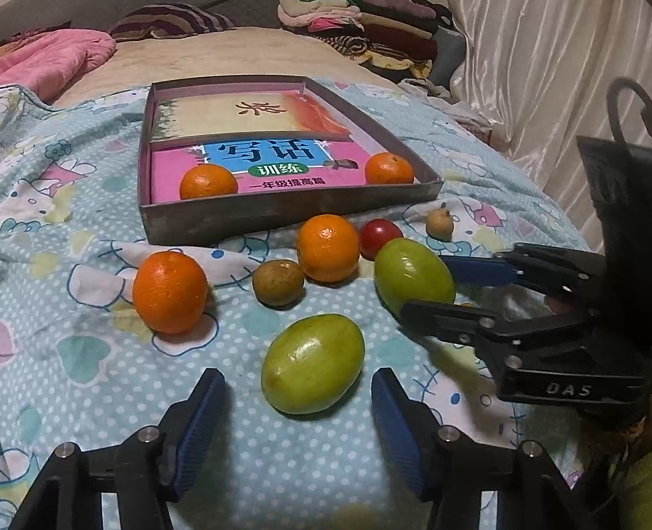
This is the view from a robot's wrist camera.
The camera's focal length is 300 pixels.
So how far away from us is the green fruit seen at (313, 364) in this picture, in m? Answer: 0.117 meters
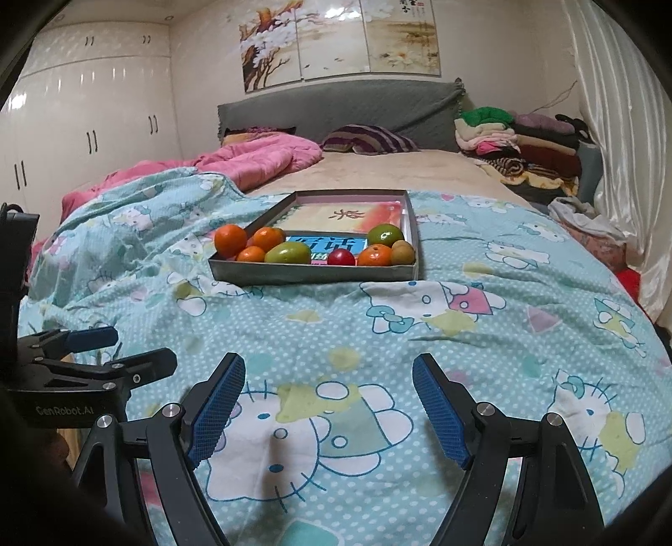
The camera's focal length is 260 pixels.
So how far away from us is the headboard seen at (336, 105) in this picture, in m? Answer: 1.722 meters
